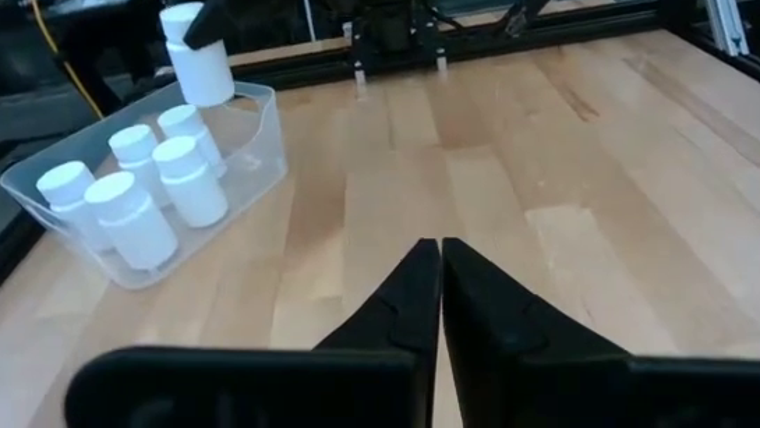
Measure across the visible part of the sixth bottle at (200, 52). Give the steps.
Physical size ~ 4.2 cm
Edges: (171, 63), (223, 45)
Size in the image = sqrt((223 - 171)**2 + (63 - 45)**2) = 55 px
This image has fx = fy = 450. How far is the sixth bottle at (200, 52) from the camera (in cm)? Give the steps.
Distance = focal length * physical size / size in the image = 450 * 4.2 / 55 = 34.4 cm
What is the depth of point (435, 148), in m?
0.43
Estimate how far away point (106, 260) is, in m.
0.33
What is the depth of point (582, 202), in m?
0.34
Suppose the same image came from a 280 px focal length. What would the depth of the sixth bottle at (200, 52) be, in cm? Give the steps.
Distance = focal length * physical size / size in the image = 280 * 4.2 / 55 = 21.4 cm
